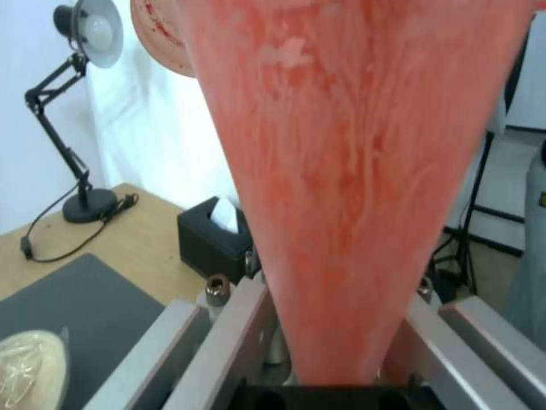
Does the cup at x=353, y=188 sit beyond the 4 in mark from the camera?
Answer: nope
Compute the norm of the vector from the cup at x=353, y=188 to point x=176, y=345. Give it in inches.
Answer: 2.1 in
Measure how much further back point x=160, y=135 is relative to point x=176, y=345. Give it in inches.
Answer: 31.5 in
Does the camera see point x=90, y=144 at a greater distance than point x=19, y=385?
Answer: yep
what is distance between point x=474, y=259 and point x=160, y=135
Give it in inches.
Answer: 96.6 in
